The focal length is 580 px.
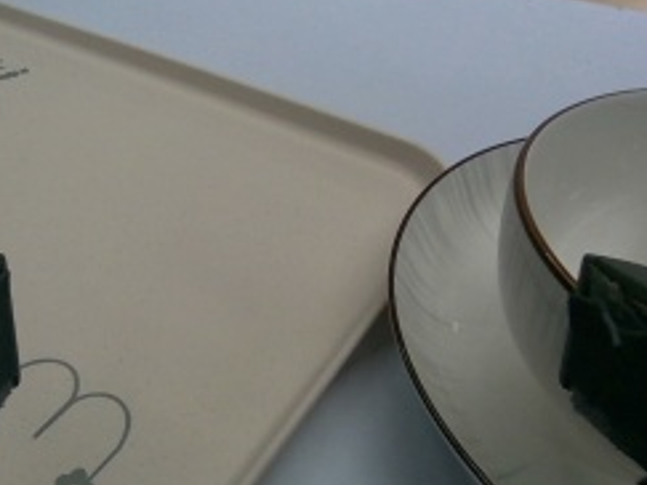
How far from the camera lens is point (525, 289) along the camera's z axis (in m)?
0.135

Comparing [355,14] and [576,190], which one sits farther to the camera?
[355,14]

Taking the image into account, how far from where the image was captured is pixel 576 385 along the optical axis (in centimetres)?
9.4

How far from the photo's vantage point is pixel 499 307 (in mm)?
202

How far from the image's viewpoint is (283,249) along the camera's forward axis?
221 millimetres

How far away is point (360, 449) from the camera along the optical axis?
0.169 metres

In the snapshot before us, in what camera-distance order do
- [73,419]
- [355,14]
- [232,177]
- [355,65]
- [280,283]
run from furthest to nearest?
1. [355,14]
2. [355,65]
3. [232,177]
4. [280,283]
5. [73,419]

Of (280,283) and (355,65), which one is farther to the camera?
(355,65)

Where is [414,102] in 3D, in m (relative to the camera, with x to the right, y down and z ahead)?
(0.045, -0.072, 0.308)

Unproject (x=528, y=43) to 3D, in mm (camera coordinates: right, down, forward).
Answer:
(118, -117, 360)

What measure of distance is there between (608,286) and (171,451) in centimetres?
12.1

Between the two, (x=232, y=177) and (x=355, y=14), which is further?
(x=355, y=14)

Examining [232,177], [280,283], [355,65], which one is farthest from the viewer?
[355,65]

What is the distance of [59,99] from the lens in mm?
287

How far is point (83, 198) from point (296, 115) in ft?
0.350

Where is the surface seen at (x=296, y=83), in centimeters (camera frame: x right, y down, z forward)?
(-1.5, -8.6, 31.6)

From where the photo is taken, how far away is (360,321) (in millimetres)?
198

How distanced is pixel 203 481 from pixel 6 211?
0.474 feet

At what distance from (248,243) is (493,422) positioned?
10.5cm

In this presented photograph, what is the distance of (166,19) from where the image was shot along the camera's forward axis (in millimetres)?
370

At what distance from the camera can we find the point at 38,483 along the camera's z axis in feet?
0.488

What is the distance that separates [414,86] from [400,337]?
0.195 m

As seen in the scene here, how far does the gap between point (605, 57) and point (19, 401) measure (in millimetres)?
348
